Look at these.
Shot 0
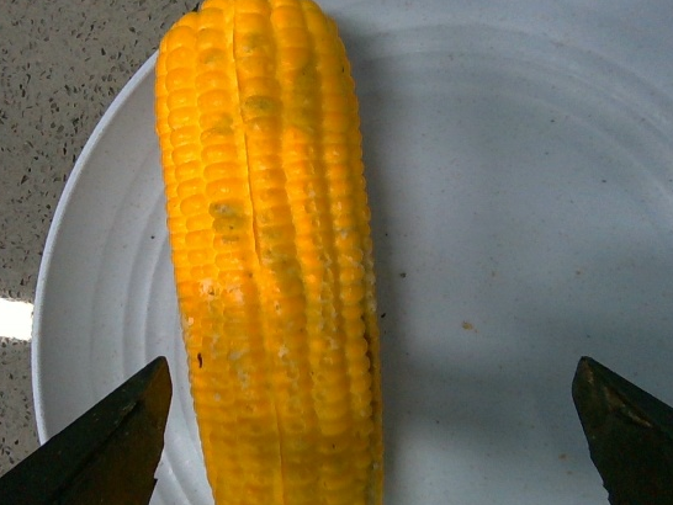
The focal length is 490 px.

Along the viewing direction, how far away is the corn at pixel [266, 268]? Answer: 10.3 cm.
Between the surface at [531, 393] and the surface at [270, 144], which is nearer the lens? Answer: The surface at [270, 144].
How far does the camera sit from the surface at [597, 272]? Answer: 13.6 cm.
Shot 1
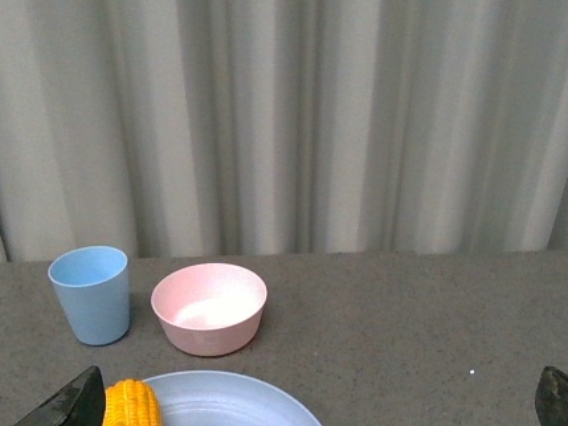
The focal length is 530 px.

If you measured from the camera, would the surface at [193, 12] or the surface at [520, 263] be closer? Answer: The surface at [193, 12].
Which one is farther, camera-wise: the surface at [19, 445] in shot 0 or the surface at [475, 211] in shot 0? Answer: The surface at [19, 445] in shot 0.
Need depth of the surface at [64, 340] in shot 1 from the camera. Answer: 53.9 cm.
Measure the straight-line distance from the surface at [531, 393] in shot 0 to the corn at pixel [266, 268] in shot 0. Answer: 8.6 cm.
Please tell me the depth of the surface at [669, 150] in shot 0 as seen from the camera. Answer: 12.9 cm.
